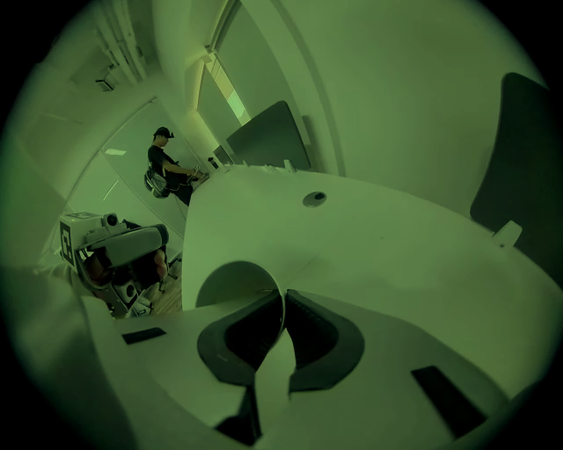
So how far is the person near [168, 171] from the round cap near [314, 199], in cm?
about 175.8 cm
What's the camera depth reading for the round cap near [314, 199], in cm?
about 33.1 cm
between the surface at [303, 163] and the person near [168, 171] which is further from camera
the person near [168, 171]
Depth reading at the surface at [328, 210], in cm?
about 28.7 cm
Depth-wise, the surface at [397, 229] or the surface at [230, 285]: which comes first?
the surface at [230, 285]
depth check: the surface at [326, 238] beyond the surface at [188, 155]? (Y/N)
N
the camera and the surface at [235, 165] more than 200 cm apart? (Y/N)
N
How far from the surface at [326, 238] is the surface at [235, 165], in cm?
about 123.4 cm
